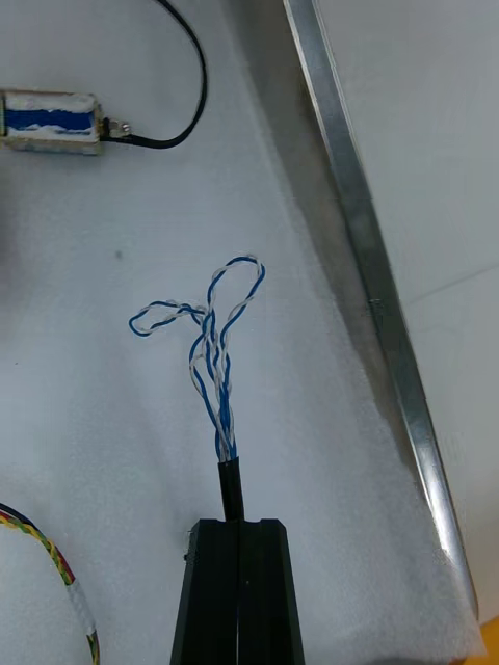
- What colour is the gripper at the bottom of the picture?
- Black.
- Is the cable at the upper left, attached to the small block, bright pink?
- No, that cable is black.
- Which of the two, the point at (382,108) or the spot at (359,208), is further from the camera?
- the point at (382,108)
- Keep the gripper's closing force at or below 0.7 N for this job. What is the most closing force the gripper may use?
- 0.7 N.
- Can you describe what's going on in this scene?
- A dark gripper reaches in from the bottom, with a looped bundle of twisted blue and white wires at its tip. Around it is a pale surface, with a small blue and white block on a cable at the upper left and a multicoloured braided wire at the lower left. A shiny metal edge runs down the right side.
